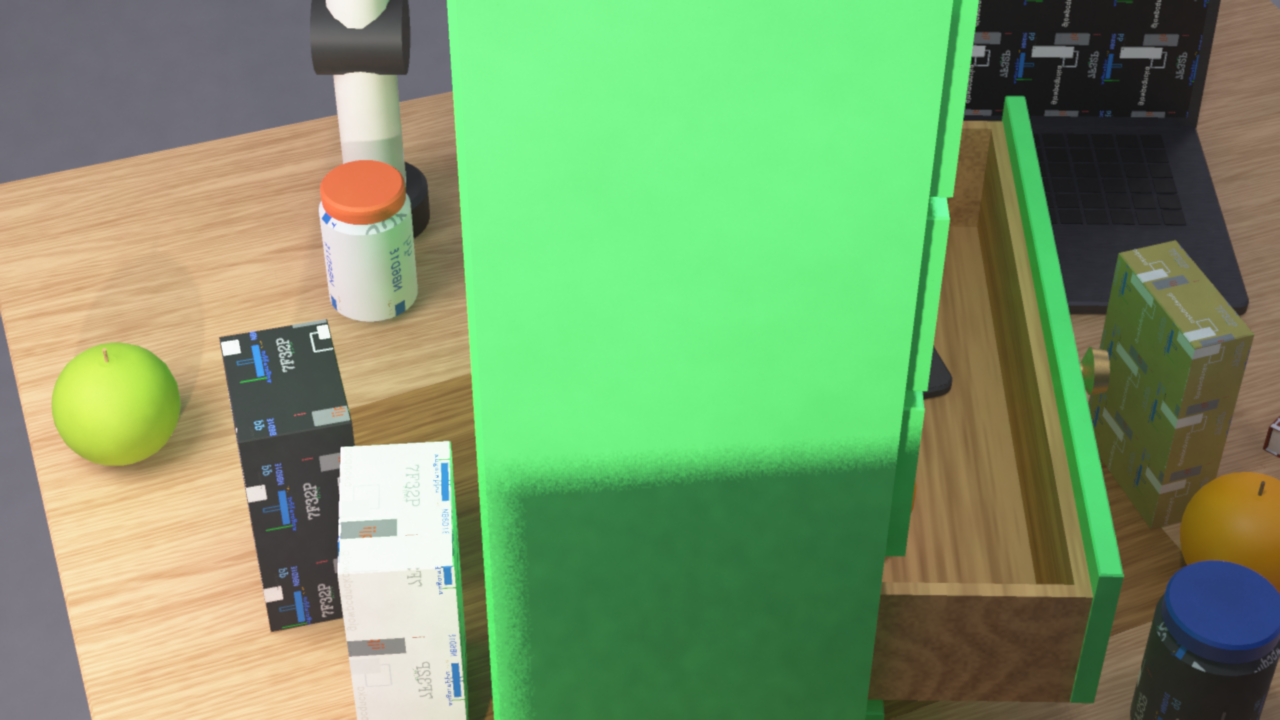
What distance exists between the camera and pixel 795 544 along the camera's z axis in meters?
1.001

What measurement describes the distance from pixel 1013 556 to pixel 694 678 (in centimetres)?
21.1

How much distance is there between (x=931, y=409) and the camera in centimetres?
125.5

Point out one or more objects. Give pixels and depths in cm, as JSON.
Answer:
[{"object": "jar", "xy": [1210, 646], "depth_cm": 113.8}]

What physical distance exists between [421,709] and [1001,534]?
336mm

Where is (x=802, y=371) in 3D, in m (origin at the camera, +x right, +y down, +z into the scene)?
(0.071, 0.005, 0.926)

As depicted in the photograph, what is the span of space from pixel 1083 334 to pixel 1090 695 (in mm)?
447

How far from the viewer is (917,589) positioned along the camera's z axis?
3.429 ft

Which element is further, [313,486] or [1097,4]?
[1097,4]

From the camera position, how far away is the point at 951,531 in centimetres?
118.2

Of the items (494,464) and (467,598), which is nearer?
(494,464)

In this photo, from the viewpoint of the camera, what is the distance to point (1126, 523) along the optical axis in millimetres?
1351

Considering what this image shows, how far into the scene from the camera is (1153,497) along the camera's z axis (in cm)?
133.4

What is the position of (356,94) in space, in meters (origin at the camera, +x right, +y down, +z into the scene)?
(-0.197, -0.185, 1.474)

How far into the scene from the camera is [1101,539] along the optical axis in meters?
1.046

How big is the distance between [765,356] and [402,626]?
0.306 meters

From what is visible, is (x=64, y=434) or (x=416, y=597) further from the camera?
(x=64, y=434)

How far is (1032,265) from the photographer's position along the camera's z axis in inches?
48.13
